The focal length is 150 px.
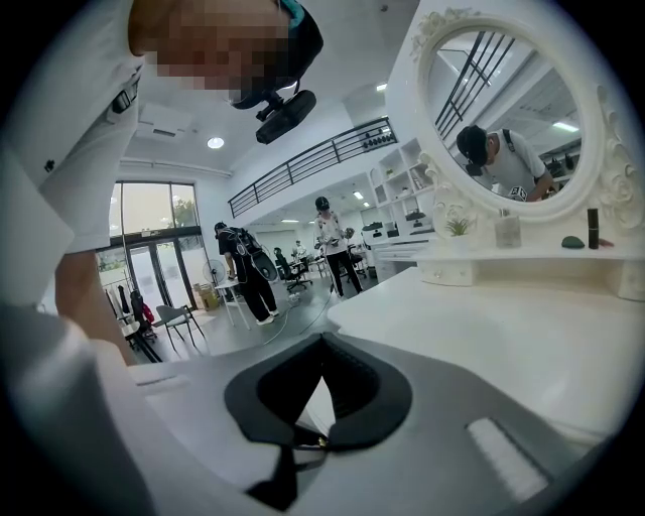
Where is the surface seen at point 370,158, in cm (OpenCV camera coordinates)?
(114.2, -234.9, 317.0)

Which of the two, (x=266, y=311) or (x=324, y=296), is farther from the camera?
(x=324, y=296)

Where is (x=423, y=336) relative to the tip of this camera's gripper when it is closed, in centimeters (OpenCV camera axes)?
(19.9, 9.6, 13.2)

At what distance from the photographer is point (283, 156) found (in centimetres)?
415.3

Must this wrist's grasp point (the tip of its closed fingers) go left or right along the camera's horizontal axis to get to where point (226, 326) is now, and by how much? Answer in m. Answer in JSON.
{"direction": "left", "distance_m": 1.711}

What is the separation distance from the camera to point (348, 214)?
527.1cm

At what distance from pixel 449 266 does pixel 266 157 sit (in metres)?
5.694

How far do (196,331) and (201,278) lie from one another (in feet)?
8.292

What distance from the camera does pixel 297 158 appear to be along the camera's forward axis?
4.013 meters

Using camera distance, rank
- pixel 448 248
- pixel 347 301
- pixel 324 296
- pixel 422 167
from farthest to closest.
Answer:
pixel 324 296, pixel 422 167, pixel 347 301, pixel 448 248

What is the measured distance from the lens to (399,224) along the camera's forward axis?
6.839 feet

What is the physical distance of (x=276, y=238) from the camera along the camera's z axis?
556.6cm

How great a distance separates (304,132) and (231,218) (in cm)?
409.7

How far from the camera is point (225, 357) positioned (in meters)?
1.433

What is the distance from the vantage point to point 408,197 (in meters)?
1.770

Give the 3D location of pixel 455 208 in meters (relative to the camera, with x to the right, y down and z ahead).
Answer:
(0.402, -0.150, 0.364)

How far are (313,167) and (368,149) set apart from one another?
1.516 metres

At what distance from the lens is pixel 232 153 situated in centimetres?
430.5

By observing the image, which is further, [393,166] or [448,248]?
[393,166]

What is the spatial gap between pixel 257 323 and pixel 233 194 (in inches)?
208.25

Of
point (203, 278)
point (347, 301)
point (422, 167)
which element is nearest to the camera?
point (347, 301)

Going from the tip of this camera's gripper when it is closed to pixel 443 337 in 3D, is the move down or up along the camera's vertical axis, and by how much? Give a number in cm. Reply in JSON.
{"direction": "down", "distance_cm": 9.1}

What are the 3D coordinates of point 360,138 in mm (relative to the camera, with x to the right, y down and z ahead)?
(985, -3086, 3311)

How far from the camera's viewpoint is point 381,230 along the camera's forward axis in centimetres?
275.9

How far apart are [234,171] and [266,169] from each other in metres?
1.772

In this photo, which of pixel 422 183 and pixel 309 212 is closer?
pixel 422 183

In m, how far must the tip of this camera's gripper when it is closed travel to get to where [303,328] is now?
1.919
